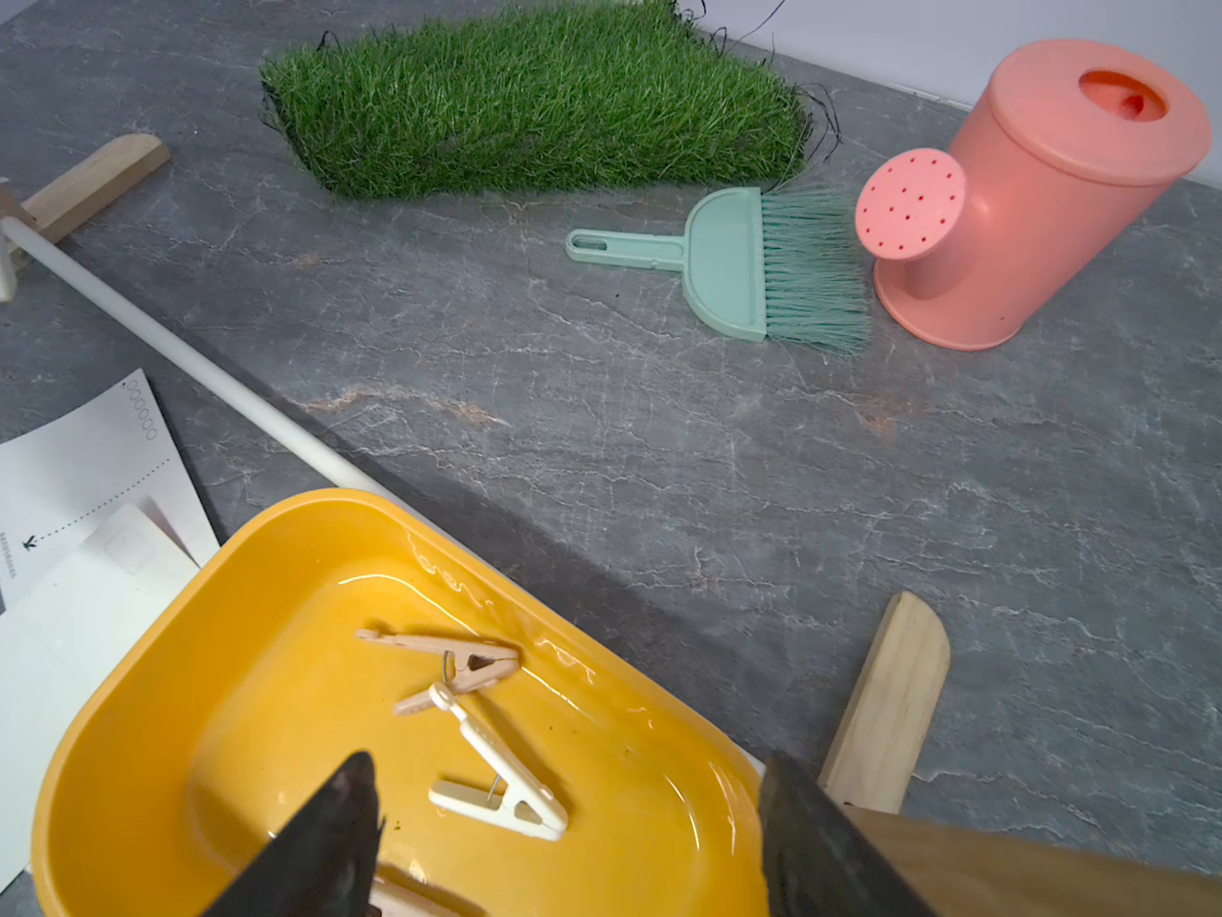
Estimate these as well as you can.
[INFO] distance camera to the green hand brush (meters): 0.36
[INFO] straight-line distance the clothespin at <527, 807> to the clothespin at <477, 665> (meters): 0.06
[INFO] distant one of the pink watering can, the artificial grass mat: artificial grass mat
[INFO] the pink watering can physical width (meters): 0.09
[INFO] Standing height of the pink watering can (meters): 0.13
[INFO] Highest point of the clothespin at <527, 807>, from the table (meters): 0.02
